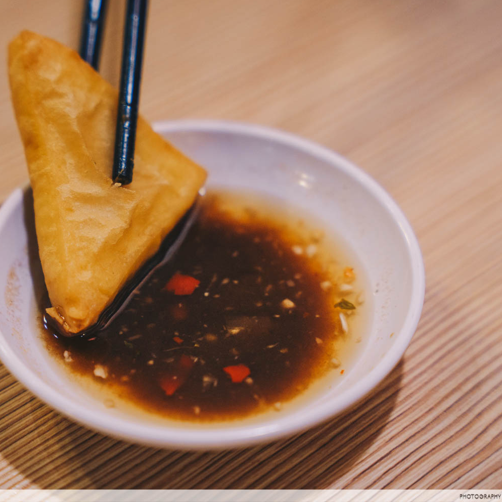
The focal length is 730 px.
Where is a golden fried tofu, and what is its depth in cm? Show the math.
Position in the image: (83, 181)
Edges: (51, 40), (115, 295)
Apparent size = sqrt((115 - 51)^2 + (295 - 40)^2) = 263 px
Real size ≈ 5.6 cm
Distance = focal length * real size / apparent size = 730 * 5.6 / 263 = 15.5 cm
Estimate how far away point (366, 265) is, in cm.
16.7
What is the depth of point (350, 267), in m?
0.17
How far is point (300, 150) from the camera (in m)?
0.18
